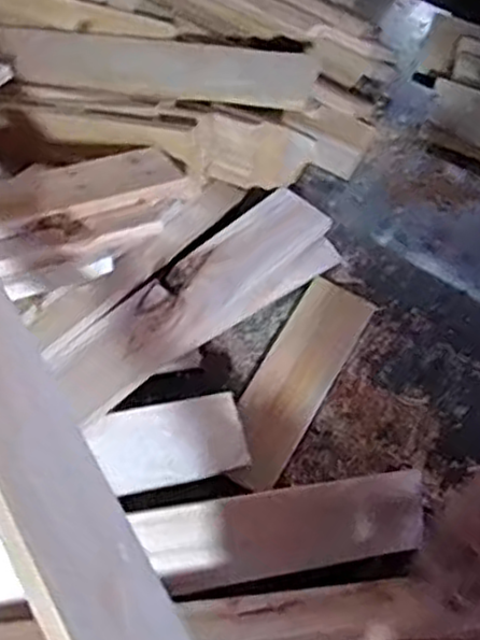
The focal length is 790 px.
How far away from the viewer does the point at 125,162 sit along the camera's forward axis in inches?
27.70

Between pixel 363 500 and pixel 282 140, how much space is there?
36.8 centimetres

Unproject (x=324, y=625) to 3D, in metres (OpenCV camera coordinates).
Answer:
(0.065, 0.229, 0.608)

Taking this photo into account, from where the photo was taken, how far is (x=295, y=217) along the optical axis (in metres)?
0.801

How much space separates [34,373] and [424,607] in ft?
1.194

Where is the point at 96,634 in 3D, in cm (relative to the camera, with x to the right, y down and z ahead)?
(-6.6, 14.6, 38.5)

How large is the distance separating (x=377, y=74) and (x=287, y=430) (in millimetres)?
392

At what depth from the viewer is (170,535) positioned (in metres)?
0.648

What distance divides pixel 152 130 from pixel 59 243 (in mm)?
155

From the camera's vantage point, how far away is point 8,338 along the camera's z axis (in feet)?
1.574

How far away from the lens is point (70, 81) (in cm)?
80.7

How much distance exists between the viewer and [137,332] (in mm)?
700

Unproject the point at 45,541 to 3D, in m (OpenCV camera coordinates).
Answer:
(-0.092, 0.106, 0.397)

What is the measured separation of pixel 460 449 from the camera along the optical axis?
737mm

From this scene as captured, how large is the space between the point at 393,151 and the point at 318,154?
0.273ft

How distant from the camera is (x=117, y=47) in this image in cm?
81.8

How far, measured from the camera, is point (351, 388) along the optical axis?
2.531 feet

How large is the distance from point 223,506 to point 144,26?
0.500m
